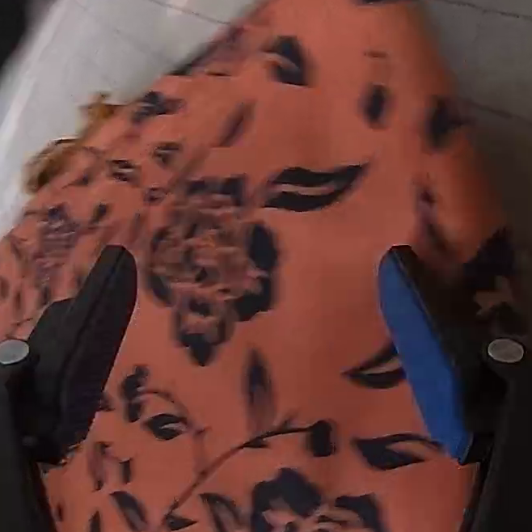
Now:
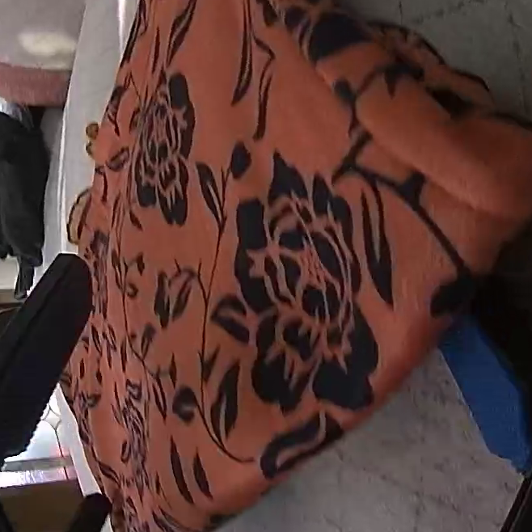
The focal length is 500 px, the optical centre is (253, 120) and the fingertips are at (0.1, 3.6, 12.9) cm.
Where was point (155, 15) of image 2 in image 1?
[251, 83]
